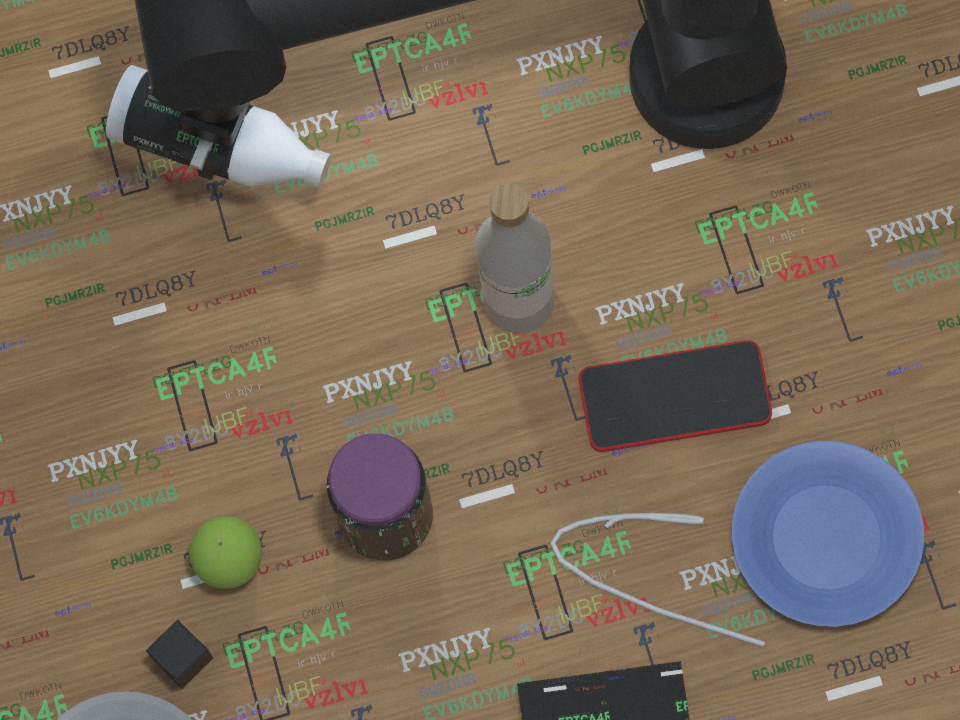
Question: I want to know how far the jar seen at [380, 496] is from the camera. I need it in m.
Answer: 2.24 m

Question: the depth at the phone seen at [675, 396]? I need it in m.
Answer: 2.37 m

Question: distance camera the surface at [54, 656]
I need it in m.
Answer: 2.34 m

